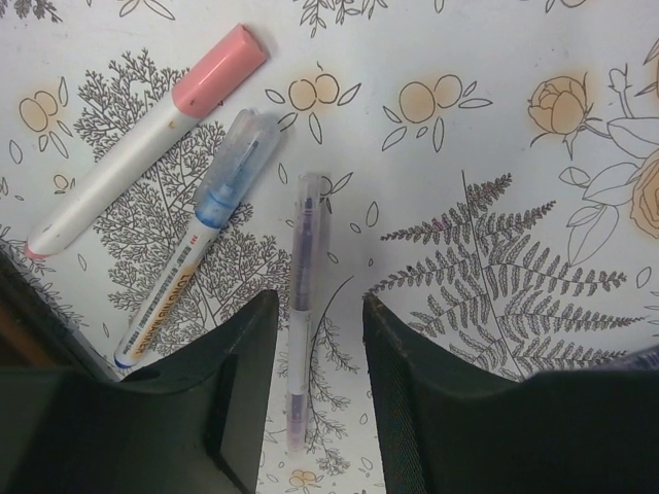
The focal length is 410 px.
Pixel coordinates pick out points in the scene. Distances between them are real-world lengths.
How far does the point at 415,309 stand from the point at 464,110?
0.260ft

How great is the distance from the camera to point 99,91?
0.135 metres

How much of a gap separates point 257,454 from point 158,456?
63 mm

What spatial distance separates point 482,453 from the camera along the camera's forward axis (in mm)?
44

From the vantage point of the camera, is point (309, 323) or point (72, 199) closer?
point (72, 199)

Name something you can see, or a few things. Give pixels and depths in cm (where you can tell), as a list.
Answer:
- thin clear-purple pen (300, 309)
- pink-capped white pen (144, 145): 13.3 cm
- blue-capped pen (196, 252): 15.0 cm

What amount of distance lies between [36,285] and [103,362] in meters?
0.049

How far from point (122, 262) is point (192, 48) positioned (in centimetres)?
9.1

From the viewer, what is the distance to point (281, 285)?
167mm

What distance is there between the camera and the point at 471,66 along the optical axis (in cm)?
12.2

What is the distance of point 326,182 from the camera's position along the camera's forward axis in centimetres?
14.4

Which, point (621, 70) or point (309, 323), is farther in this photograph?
point (309, 323)

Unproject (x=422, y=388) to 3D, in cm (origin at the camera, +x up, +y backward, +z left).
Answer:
(-2.1, -6.3, -1.6)

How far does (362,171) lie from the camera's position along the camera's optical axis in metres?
0.141

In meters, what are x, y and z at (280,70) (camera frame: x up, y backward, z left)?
(0.057, -0.127, 0.013)

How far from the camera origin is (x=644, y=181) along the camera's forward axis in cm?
13.4

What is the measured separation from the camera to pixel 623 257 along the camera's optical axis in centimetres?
14.8
